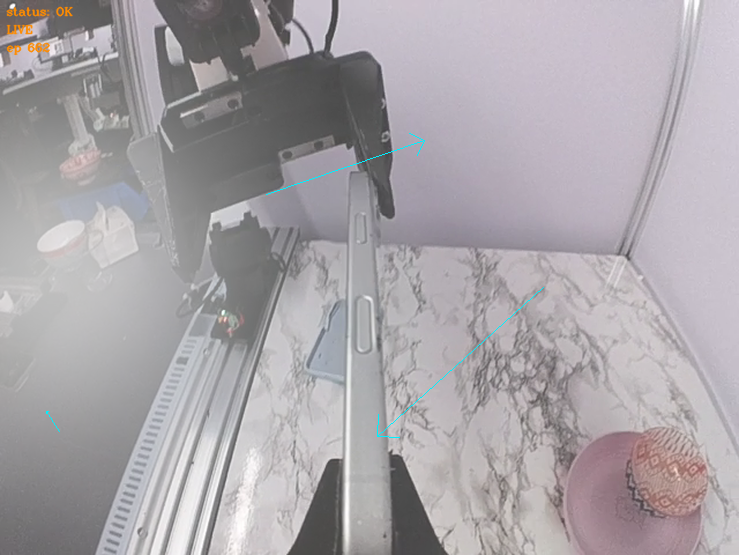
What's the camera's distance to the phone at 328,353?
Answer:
Its depth is about 54.5 centimetres.
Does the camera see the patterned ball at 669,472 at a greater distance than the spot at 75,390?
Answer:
Nope
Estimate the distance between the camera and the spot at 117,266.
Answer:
Roughly 71.1 centimetres.
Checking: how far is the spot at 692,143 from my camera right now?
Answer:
53.7 centimetres or so.
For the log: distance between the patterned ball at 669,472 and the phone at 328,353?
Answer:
Roughly 48.8 centimetres.
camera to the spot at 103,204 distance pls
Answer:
77.6 centimetres or so.
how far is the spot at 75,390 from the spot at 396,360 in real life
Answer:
48.1 centimetres
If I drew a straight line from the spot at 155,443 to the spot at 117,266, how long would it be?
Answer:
It's about 43.8 centimetres.
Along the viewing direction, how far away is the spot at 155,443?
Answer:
Around 42.3 centimetres.
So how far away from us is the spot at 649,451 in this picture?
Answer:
About 36.6 centimetres from the camera.
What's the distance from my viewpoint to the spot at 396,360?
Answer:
Depth: 53.8 centimetres.
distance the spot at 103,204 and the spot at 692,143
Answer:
Estimated: 123.8 centimetres.
